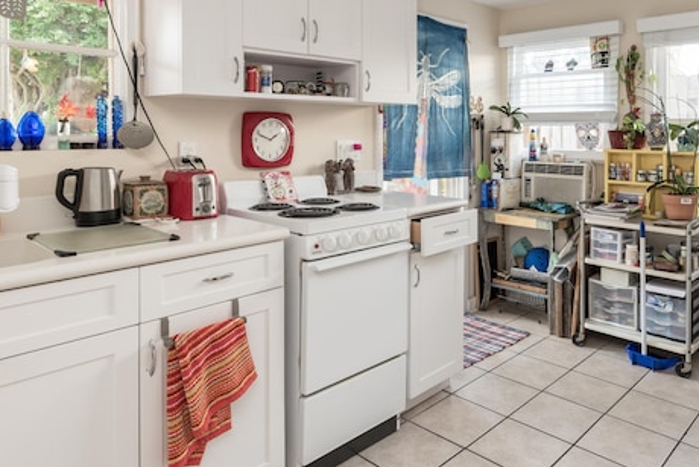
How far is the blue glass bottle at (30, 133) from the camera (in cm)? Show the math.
Endpoints: (30, 111), (30, 150)
Actual size: about 14.6 cm
Apparent size = 150 - 111 = 39 px
Focal length: about 570 px
Distance from the camera = focal length * actual size / apparent size = 570 * 14.6 / 39 = 213.4 cm
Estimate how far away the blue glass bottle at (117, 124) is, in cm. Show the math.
Endpoints: (117, 95), (117, 148)
Actual size: about 21.6 cm
Apparent size = 148 - 95 = 53 px
Distance from the camera = focal length * actual size / apparent size = 570 * 21.6 / 53 = 232.3 cm
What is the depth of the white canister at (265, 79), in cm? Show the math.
Endpoints: (265, 64), (265, 93)
Actual size: about 13.3 cm
Apparent size = 93 - 64 = 29 px
Distance from the camera = focal length * actual size / apparent size = 570 * 13.3 / 29 = 261.4 cm
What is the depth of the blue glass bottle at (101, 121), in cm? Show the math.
Endpoints: (101, 94), (102, 148)
Actual size: about 22.0 cm
Apparent size = sqrt((102 - 101)^2 + (148 - 94)^2) = 54 px
Distance from the camera = focal length * actual size / apparent size = 570 * 22.0 / 54 = 232.2 cm
